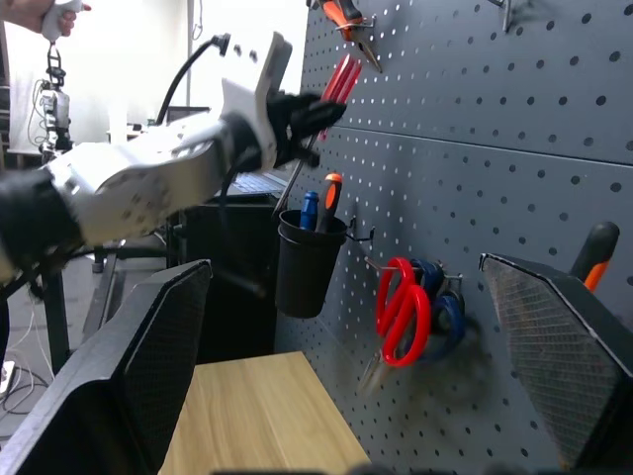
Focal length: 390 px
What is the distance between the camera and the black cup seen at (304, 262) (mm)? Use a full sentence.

From the viewpoint of this photo, the black cup seen at (304, 262) is 482 millimeters away.

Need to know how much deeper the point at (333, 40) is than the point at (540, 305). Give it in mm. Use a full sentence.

The additional distance from the camera to the point at (333, 40), beyond the point at (540, 305), is 489 millimeters.

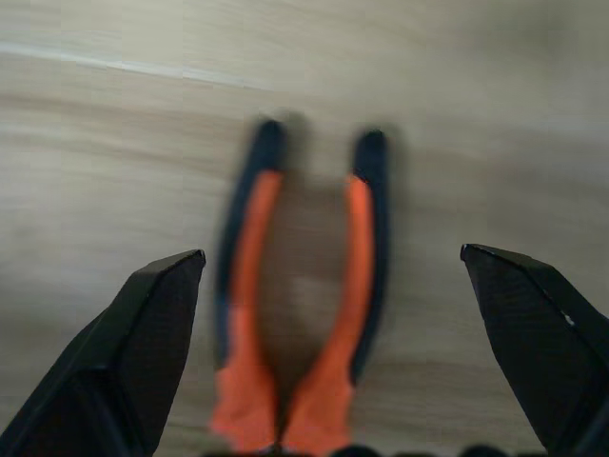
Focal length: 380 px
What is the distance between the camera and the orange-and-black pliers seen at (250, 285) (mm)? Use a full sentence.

From the viewpoint of this photo, the orange-and-black pliers seen at (250, 285) is 126 millimeters away.

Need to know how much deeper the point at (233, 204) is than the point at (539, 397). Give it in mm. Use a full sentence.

The additional distance from the camera to the point at (233, 204), beyond the point at (539, 397), is 58 millimeters.

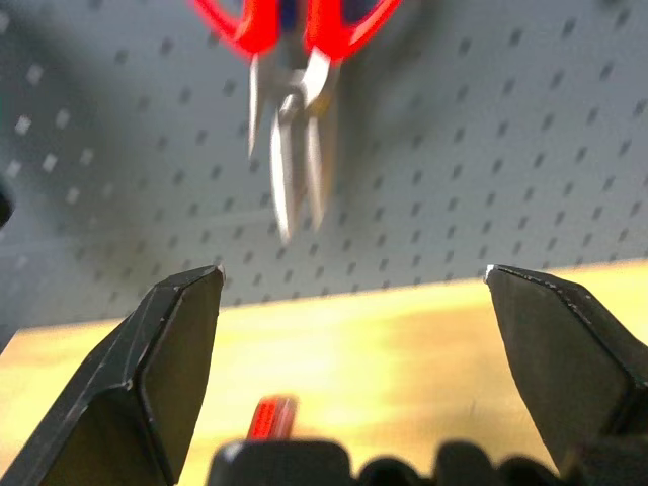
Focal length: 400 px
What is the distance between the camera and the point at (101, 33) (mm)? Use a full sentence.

From the viewpoint of this photo, the point at (101, 33) is 195 millimeters away.

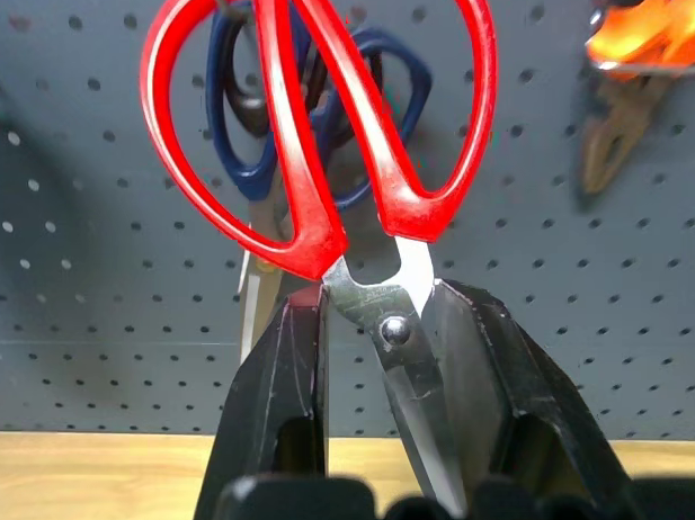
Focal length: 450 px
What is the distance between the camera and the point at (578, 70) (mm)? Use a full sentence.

From the viewpoint of this photo, the point at (578, 70) is 185 millimeters away.

